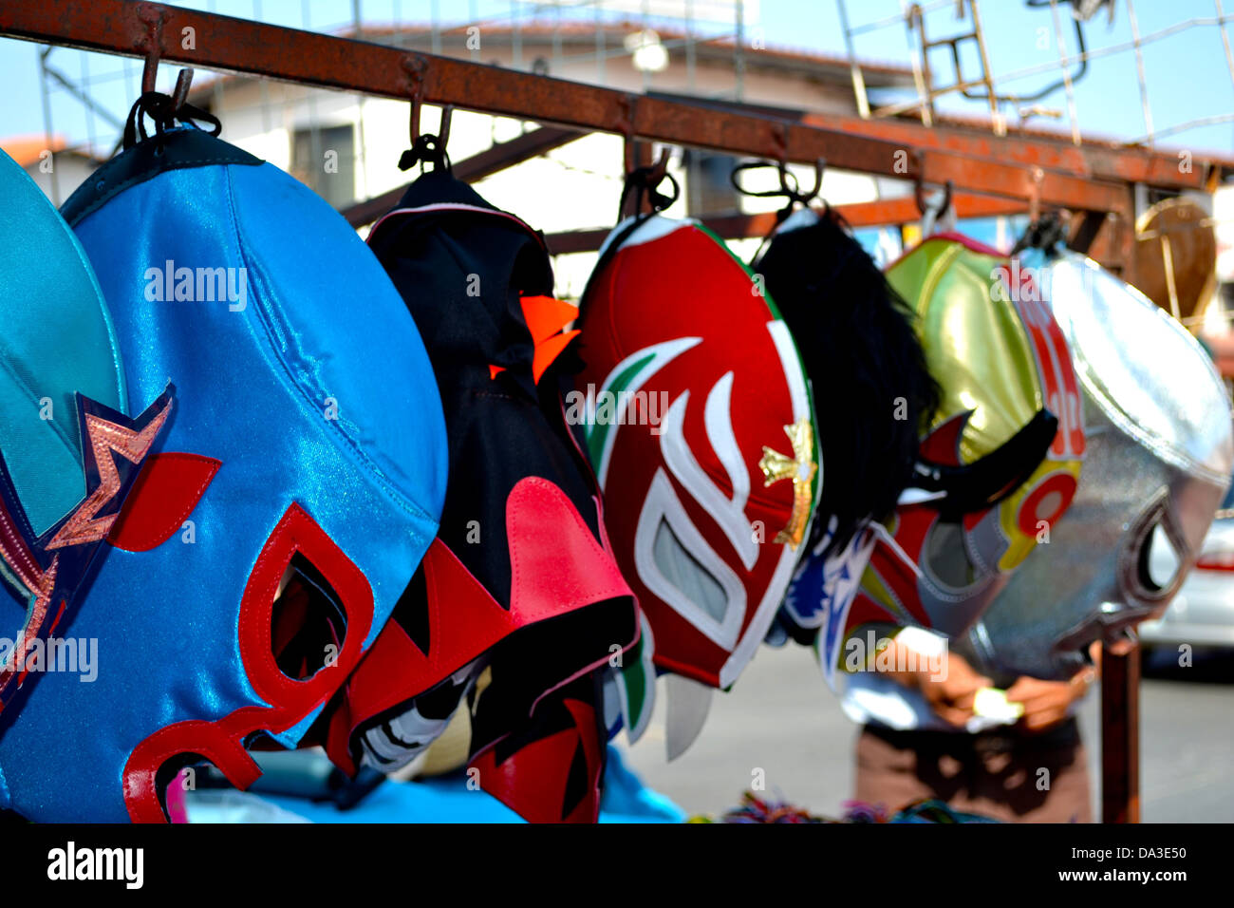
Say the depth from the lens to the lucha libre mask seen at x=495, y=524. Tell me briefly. That's 1037 millimetres.
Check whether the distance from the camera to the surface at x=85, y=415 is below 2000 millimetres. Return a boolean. true
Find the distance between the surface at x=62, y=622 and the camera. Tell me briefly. The depth is 960 millimetres.
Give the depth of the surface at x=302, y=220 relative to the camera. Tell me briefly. Estimated at 1004 millimetres.
